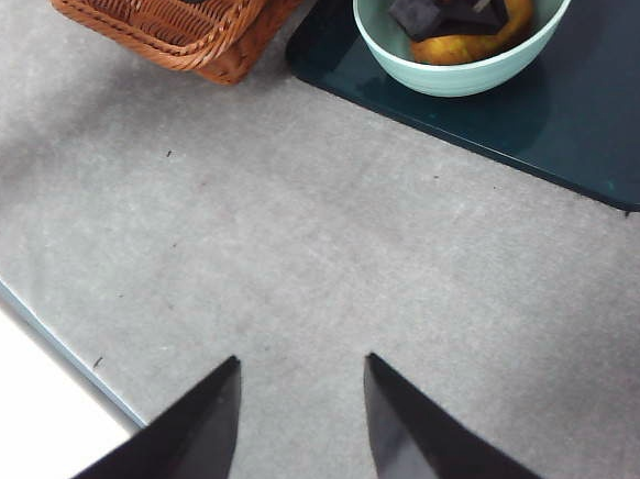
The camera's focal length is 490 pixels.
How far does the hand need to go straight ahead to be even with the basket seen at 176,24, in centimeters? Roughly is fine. About 35 centimeters, forward only.
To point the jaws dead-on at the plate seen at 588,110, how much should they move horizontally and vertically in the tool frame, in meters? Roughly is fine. Go 0.17 meters to the right and 0.04 meters up.
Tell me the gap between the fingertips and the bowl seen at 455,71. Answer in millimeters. Approximately 203 millimeters.
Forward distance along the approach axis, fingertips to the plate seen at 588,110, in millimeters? Still 196 millimeters.
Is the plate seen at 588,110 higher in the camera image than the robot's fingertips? Yes.
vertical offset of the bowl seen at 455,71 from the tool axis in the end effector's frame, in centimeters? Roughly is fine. The up/down move of the end effector in its own frame that lines it up with the bowl seen at 455,71 is 7 centimeters up.
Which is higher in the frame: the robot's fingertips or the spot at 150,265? The spot at 150,265 is higher in the frame.
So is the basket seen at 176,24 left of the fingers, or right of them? Left, judging by the image.
